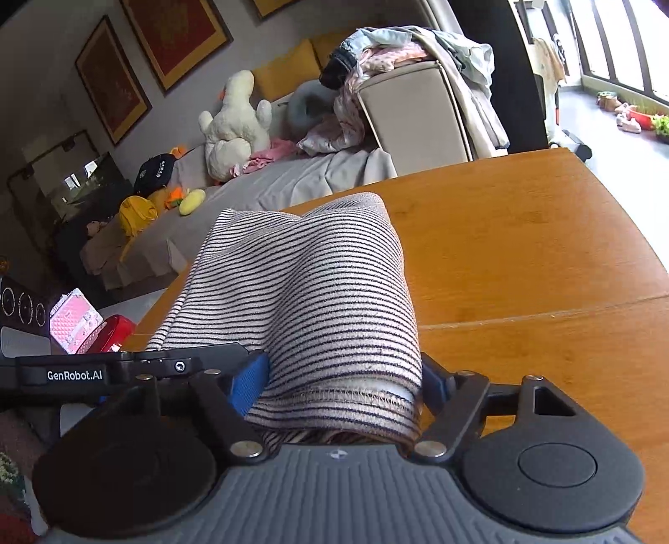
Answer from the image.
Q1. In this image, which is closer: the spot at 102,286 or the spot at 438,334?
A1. spot at 438,334

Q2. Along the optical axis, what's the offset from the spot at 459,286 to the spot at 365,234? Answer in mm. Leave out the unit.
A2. -45

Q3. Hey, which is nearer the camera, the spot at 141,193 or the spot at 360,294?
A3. spot at 360,294

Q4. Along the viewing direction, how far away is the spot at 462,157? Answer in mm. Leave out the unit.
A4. 749

